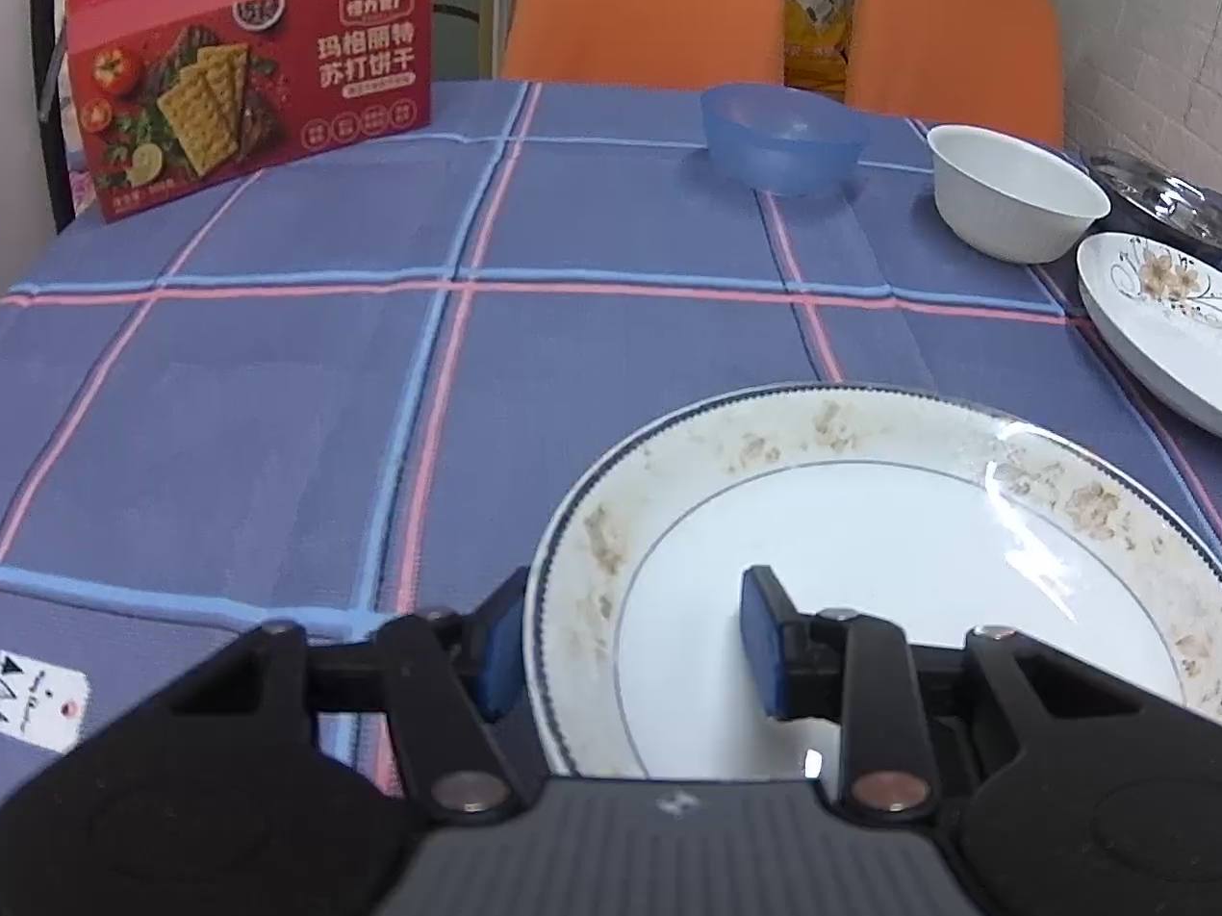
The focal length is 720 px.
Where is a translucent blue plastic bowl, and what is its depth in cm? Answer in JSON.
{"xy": [776, 139], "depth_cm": 35.1}
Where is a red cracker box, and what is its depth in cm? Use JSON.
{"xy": [258, 39], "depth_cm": 31.1}
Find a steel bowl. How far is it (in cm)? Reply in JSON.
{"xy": [1151, 217], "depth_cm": 36.8}
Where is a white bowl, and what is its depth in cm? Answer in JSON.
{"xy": [985, 187], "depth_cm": 33.2}
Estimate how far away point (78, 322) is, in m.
0.245
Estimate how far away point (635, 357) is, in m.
0.267
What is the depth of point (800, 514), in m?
0.184
